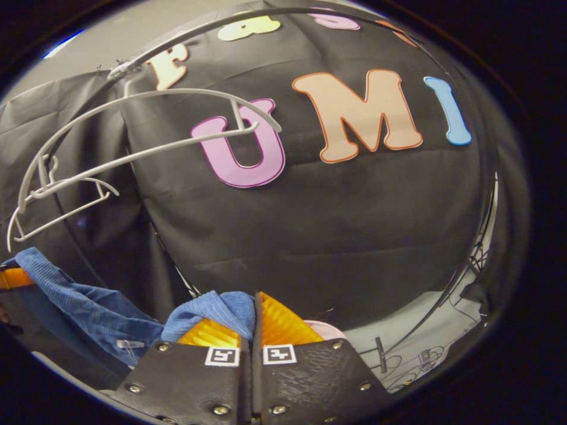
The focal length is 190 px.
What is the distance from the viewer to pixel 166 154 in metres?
0.56

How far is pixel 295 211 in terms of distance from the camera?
0.61m

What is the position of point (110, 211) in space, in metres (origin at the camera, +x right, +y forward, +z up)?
(-0.658, 0.505, 0.010)

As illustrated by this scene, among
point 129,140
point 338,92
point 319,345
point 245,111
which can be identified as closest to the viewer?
point 319,345

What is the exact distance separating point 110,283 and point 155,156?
0.65 metres

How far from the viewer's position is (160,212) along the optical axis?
0.66 m

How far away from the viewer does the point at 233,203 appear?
623 mm

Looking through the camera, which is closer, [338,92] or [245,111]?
[338,92]

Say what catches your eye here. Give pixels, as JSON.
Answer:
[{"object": "blue garment", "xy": [100, 313]}]

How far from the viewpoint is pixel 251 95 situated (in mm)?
462

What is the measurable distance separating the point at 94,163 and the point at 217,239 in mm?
619

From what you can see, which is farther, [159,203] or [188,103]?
[159,203]

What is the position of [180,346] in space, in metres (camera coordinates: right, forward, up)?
(-0.043, 0.056, -0.070)

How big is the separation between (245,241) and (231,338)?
618mm

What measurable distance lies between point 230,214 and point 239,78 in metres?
0.53

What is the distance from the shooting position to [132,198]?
59.6 cm

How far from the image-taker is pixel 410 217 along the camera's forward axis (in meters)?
0.55

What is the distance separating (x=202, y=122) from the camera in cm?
51.6
